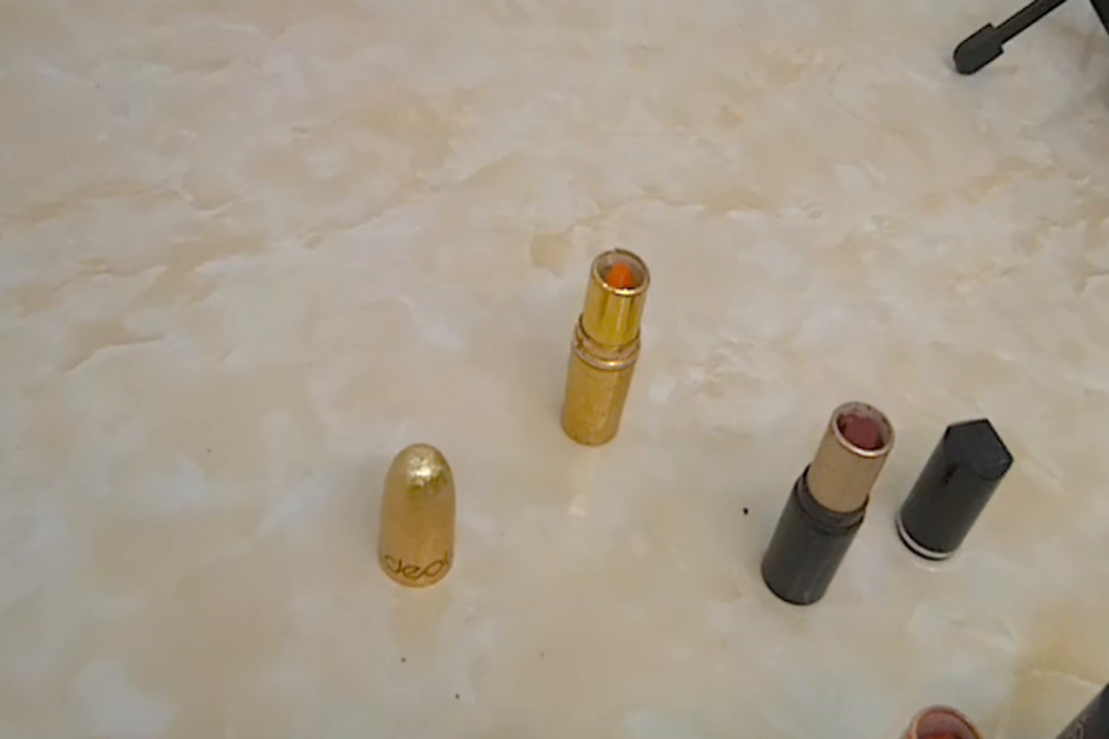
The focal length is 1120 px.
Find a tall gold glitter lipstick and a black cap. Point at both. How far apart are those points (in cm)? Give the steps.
Tall gold glitter lipstick: at (621, 274), depth: about 30.0 cm
Black cap: at (953, 489), depth: about 31.6 cm
Offset in the image plane: about 10.8 cm
Depth offset = 31.6 - 30.0 = 1.6 cm
Total distance = sqrt(offset in the image plane^2 + depth offset^2) = sqrt(10.8^2 + 1.6^2) = 10.9 cm
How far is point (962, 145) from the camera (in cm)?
48.1
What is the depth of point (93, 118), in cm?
37.3
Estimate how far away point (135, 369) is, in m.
0.314
